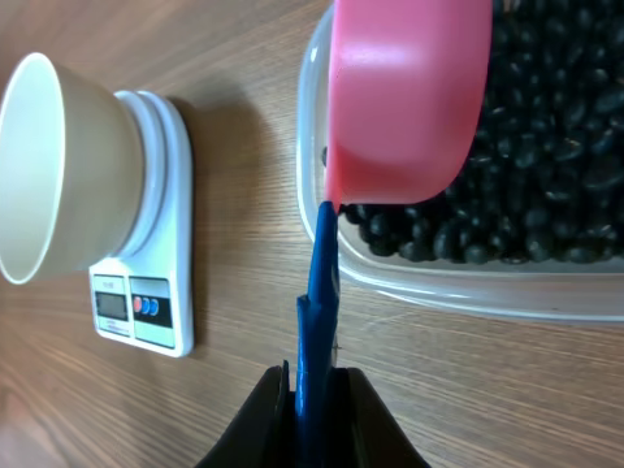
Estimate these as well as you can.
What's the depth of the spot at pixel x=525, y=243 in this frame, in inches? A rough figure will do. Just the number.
5

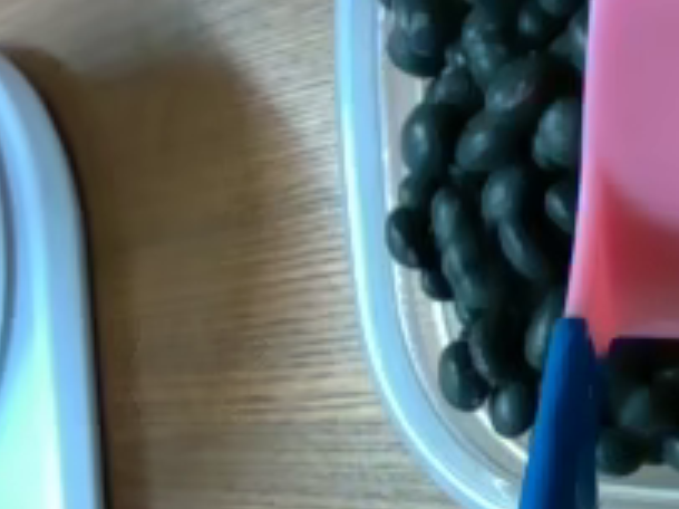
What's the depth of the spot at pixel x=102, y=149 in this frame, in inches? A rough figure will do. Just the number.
14

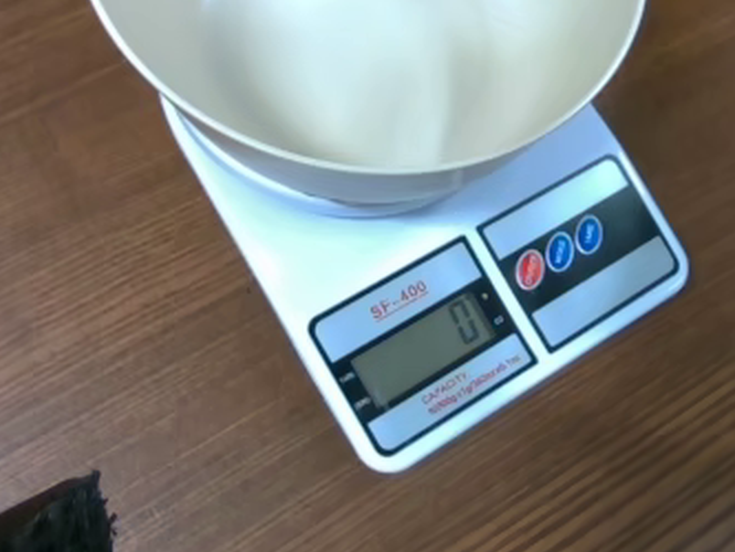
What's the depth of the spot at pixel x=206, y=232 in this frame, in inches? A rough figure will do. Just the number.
11

